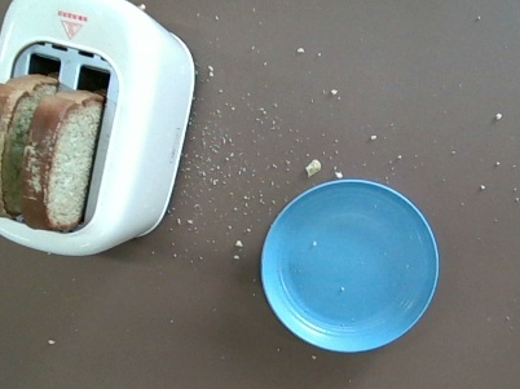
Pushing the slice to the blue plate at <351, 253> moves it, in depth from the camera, farther
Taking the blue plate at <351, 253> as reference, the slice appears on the left side in the photo.
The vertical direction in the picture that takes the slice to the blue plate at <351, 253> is down.
